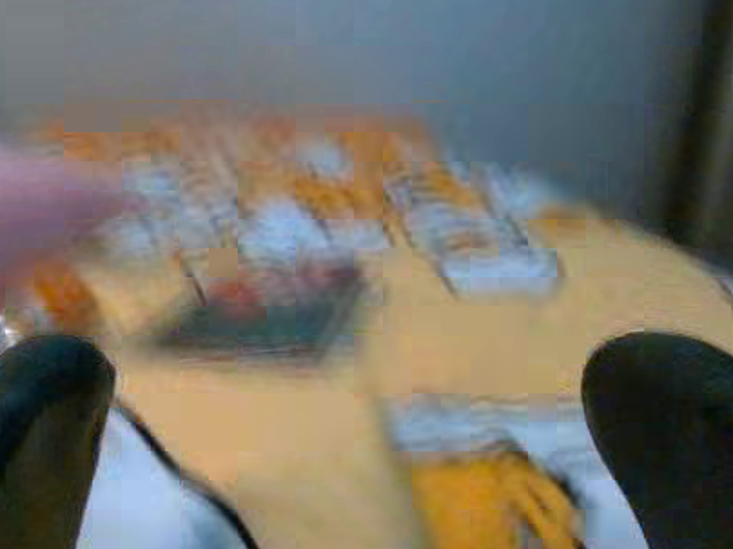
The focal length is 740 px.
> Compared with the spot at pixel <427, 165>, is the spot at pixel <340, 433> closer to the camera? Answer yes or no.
yes
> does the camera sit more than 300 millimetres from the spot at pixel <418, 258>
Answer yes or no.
yes
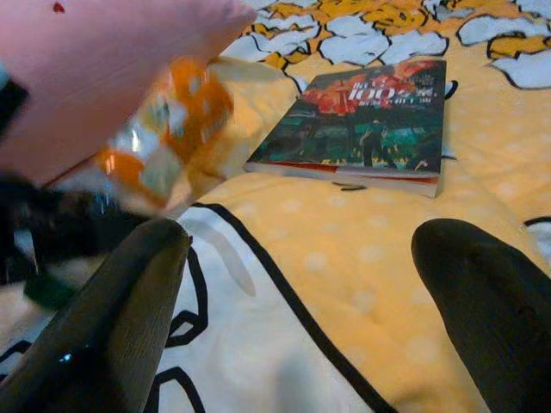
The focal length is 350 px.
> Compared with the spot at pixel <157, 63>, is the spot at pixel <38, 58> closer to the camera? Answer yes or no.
yes
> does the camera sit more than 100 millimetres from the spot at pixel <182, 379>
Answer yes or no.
yes
